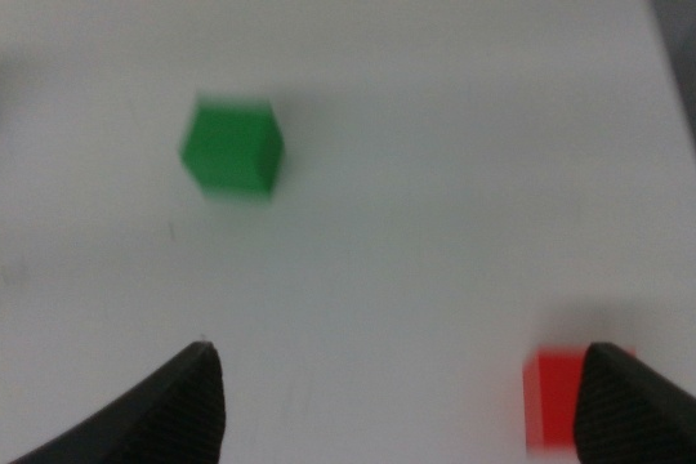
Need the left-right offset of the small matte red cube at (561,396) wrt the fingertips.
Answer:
right by 90 mm
